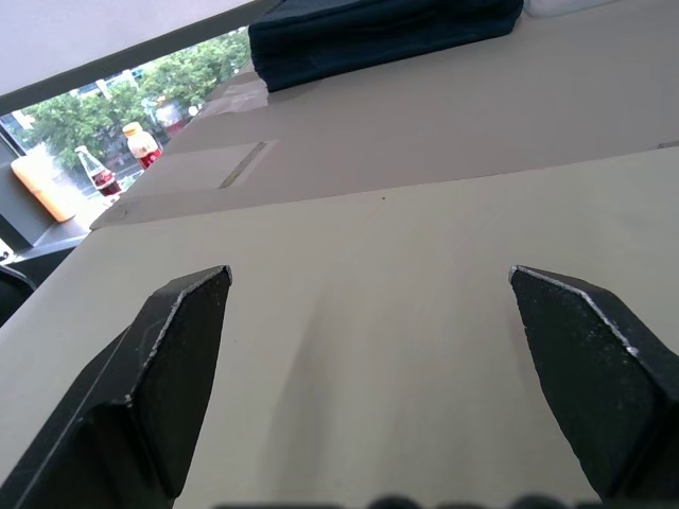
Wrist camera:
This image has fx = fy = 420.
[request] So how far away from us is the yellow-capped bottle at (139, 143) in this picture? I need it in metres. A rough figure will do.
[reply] 0.93
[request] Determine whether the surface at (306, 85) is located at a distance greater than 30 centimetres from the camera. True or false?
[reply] True.
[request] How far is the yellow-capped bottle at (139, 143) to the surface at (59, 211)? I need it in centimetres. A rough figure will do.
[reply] 33
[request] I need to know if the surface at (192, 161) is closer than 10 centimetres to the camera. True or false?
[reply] False.
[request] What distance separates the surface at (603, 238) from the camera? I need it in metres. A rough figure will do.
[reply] 0.14
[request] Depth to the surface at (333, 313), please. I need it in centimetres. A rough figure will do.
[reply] 15
